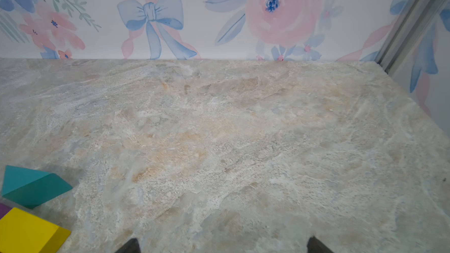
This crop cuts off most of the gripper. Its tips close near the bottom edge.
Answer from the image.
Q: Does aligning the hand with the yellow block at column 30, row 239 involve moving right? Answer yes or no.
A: No
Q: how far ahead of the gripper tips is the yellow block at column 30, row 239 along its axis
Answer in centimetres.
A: 3.4
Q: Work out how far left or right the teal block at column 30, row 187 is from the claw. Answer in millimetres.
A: left 192
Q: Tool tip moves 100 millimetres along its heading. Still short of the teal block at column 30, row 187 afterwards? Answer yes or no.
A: No
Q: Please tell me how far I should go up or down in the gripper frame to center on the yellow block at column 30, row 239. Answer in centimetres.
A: down 4.1
